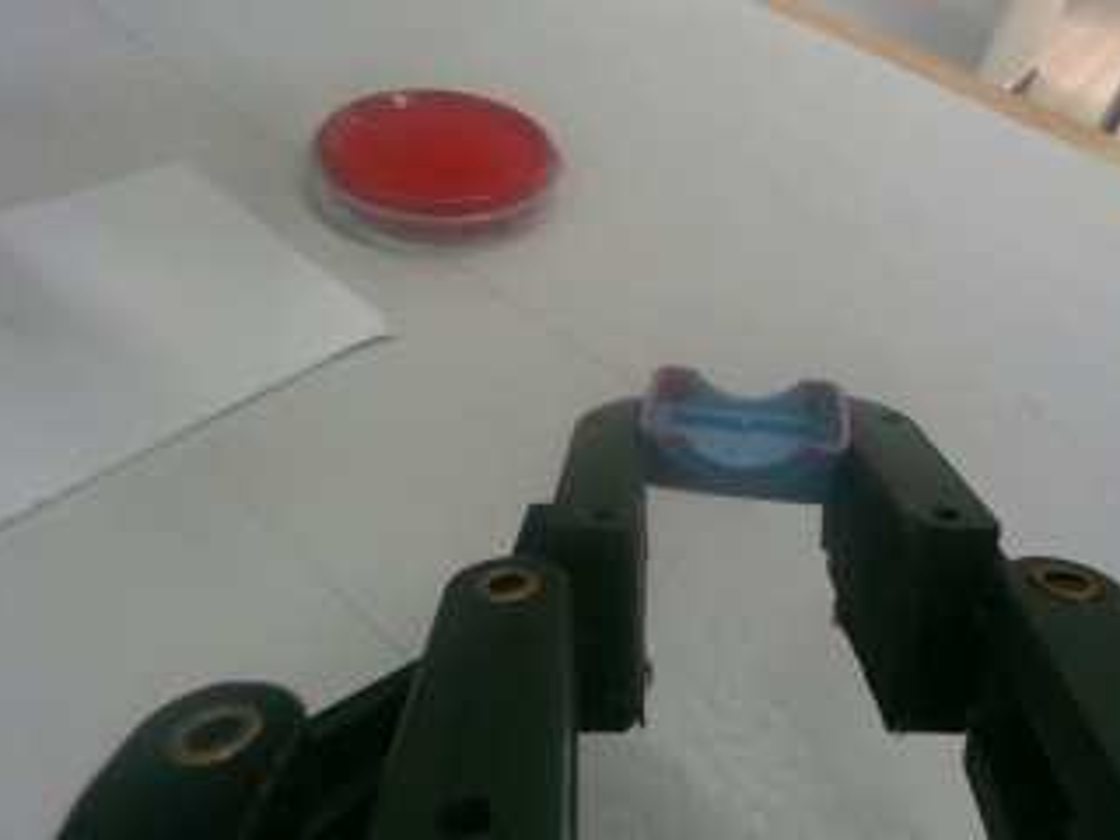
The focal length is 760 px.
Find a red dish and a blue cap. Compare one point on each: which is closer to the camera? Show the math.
Red dish: at (435, 159), depth ≈ 24.6 cm
Blue cap: at (743, 432), depth ≈ 8.4 cm
Comparison: 8.4 < 24.6
Closer: blue cap
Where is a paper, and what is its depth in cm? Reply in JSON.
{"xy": [106, 316], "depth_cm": 19.4}
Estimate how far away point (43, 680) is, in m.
0.134
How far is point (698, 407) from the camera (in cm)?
8.6
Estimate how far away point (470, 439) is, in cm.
18.7
